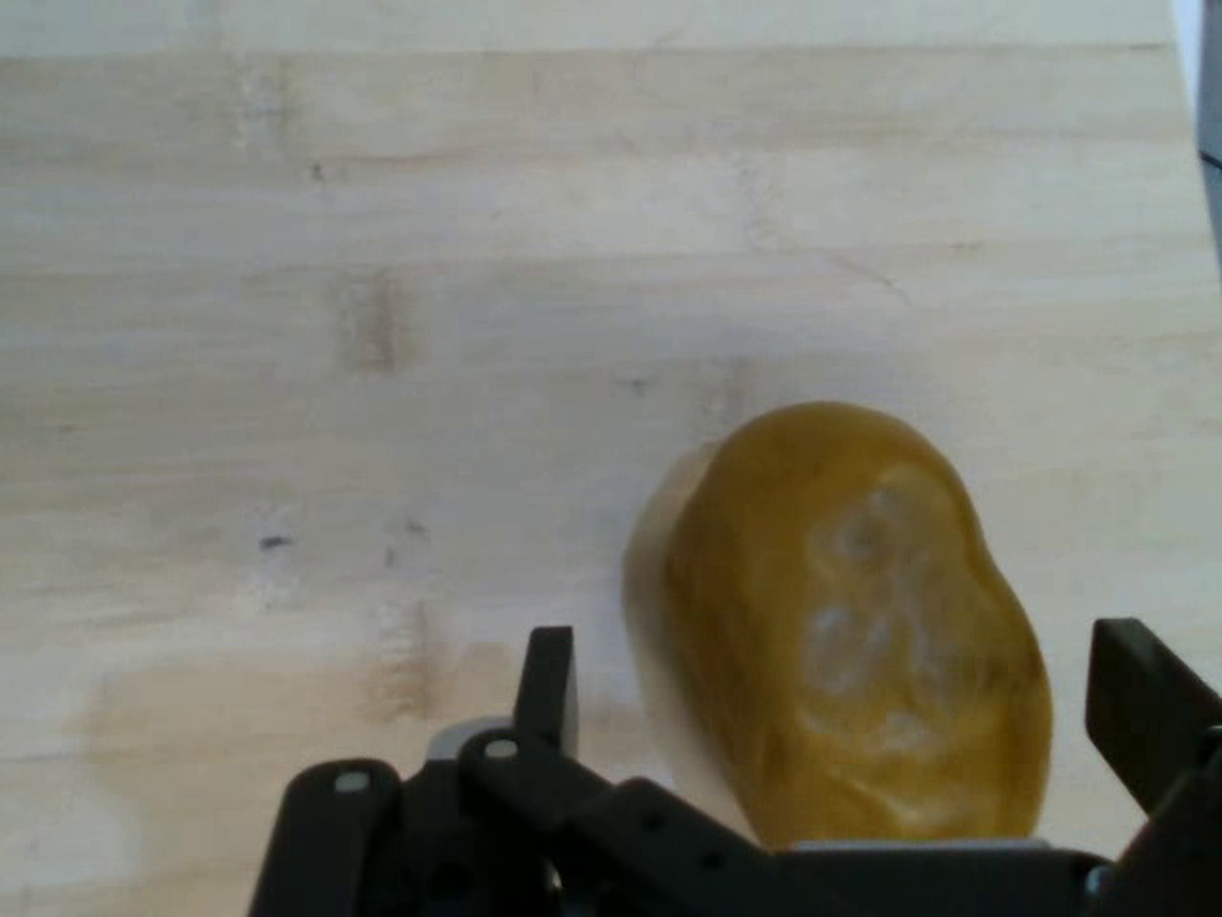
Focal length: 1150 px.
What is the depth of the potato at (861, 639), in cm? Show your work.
Actual size ≈ 6.1 cm
Endpoints: (700, 717), (999, 574)
Size in the image = √((999 − 700)² + (717 − 574)²) = 331 px
Distance = focal length × actual size ÷ size in the image = 1150 × 6.1 ÷ 331 = 21.2 cm
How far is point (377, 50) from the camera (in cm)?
25.6
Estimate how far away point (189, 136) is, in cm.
24.7
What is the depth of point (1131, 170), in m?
0.279
